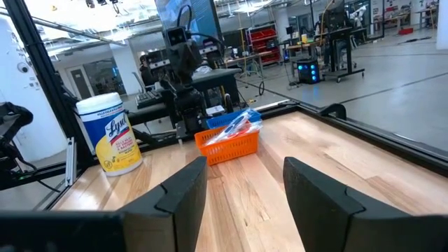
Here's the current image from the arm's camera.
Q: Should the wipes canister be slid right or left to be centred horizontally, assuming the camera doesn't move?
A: Right
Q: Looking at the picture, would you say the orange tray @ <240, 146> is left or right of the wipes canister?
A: Right
